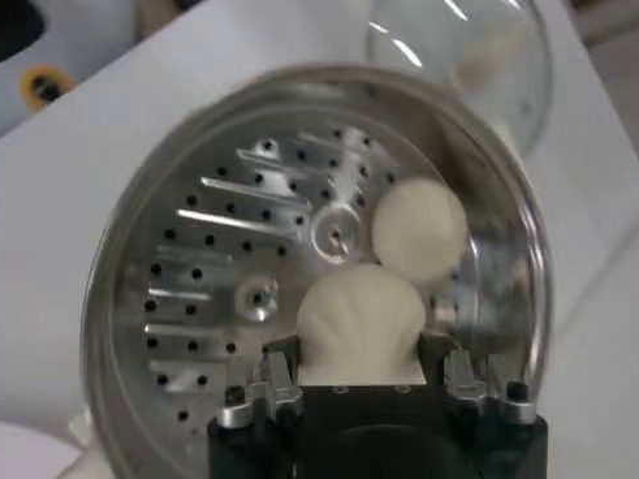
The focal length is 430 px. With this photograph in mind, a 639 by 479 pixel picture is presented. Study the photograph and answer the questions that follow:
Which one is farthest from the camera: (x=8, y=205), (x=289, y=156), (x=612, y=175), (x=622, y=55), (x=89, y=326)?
(x=622, y=55)

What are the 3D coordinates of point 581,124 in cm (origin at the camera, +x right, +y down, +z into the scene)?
(38.8, -17.1, 61.5)

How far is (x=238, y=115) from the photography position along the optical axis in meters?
0.286

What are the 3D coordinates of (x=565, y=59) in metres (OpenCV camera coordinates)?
(0.357, -0.261, 0.603)

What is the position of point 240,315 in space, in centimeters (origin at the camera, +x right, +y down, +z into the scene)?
(-5.3, 5.2, 29.4)

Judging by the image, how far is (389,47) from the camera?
50.2 centimetres

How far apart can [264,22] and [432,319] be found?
13.51 inches

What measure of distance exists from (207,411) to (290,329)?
3.02 inches

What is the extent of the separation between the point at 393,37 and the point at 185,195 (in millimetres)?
354

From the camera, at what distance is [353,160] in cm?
32.4

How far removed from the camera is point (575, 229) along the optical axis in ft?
2.005

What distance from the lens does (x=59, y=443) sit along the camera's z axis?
0.358 metres

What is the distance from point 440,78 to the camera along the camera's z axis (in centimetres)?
52.8

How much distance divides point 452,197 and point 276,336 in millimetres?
163

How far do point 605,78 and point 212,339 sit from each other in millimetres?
1279

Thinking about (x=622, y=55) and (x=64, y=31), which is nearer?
(x=64, y=31)

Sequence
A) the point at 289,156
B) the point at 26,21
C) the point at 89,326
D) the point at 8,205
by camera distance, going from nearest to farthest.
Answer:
the point at 89,326, the point at 289,156, the point at 8,205, the point at 26,21

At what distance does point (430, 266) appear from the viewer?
1.010 feet

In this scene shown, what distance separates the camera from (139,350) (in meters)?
0.268

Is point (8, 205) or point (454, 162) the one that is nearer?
point (454, 162)

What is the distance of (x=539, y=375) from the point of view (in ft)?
1.030

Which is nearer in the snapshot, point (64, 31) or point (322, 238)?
point (322, 238)

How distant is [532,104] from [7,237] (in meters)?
0.626
